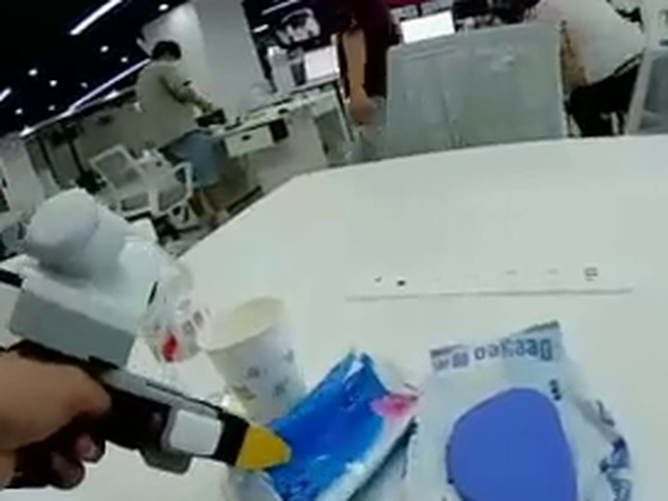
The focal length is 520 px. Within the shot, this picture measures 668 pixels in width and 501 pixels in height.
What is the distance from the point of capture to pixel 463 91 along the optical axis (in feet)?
4.132

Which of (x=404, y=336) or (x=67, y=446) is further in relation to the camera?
(x=404, y=336)

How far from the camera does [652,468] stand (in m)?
0.237

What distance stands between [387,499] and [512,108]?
1.133m

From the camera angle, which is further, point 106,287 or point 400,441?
point 400,441

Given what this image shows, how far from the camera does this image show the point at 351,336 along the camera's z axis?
0.458 m

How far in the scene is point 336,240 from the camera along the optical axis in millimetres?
686

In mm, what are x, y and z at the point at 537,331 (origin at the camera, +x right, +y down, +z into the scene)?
(149, 56, 356)

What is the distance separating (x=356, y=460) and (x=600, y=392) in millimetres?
172

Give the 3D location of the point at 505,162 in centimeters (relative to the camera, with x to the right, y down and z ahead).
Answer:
(28.8, -15.9, 85.0)

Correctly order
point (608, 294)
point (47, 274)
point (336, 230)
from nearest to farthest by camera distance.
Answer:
1. point (47, 274)
2. point (608, 294)
3. point (336, 230)

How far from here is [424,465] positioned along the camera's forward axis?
275mm

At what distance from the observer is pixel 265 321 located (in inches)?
14.15

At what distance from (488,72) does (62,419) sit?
1249 mm

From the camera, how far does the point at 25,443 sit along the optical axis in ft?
0.627

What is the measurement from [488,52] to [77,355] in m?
1.234

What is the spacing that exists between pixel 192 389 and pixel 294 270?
0.744 ft

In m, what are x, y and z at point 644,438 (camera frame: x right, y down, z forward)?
(0.189, 0.108, 0.258)

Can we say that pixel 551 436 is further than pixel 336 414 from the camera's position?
No

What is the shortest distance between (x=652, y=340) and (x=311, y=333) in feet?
0.980

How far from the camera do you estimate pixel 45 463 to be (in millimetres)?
209

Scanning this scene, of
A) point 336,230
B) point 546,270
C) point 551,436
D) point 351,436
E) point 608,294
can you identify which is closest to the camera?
point 551,436

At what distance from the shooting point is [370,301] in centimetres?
50.9
